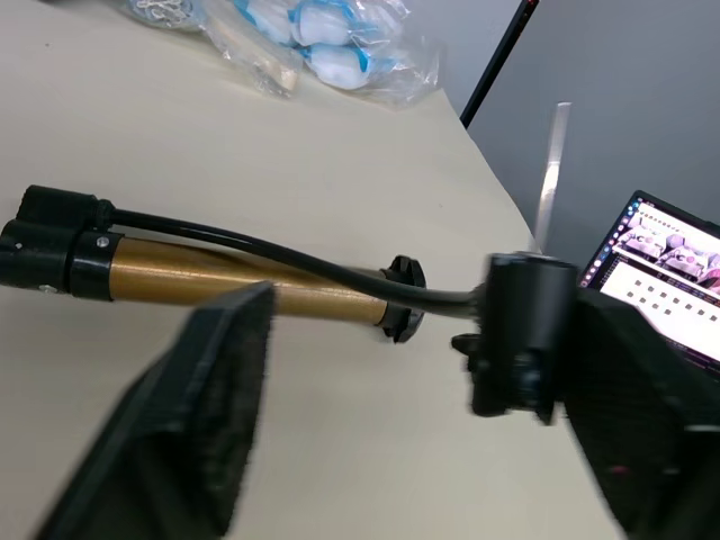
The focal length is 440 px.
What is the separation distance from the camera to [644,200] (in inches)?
23.05

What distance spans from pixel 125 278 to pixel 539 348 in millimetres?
146

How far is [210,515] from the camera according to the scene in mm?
67

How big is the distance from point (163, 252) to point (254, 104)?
25.2cm

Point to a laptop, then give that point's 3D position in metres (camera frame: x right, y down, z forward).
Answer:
(668, 281), at (0.444, 0.021, 0.629)

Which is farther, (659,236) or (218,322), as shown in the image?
(659,236)

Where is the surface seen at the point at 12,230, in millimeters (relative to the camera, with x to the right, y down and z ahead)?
(-125, -13, 155)

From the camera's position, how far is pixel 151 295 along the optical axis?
16.8 centimetres

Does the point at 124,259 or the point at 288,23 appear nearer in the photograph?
the point at 124,259

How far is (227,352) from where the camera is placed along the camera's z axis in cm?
7.0

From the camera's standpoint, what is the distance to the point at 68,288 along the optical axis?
0.160 metres

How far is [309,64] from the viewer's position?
0.435 metres

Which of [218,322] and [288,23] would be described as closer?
[218,322]

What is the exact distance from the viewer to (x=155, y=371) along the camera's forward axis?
0.063m

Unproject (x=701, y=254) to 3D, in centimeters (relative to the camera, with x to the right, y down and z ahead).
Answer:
(47.7, -1.7, 61.1)

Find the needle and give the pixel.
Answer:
[549, 170]

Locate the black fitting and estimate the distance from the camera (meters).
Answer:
[519, 339], 0.080 meters

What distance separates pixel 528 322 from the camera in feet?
0.263

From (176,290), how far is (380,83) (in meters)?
0.360

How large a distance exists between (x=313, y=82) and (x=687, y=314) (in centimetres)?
62.7
